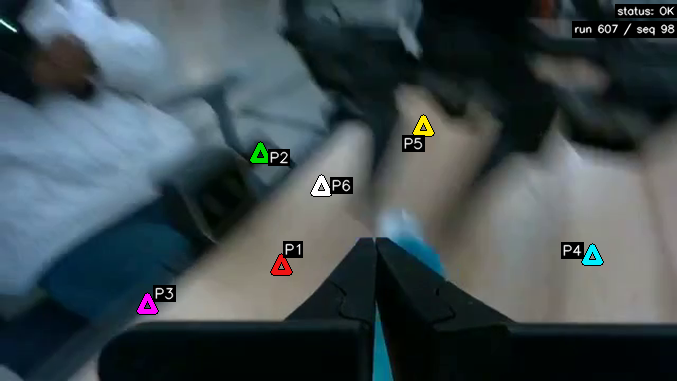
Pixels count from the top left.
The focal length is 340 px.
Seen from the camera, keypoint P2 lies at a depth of 259 mm.
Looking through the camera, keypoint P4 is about 181 mm away.
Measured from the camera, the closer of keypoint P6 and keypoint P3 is keypoint P3.
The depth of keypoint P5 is 305 mm.
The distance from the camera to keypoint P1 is 191 mm.
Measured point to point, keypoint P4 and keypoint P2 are 219 mm apart.
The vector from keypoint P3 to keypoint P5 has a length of 246 mm.
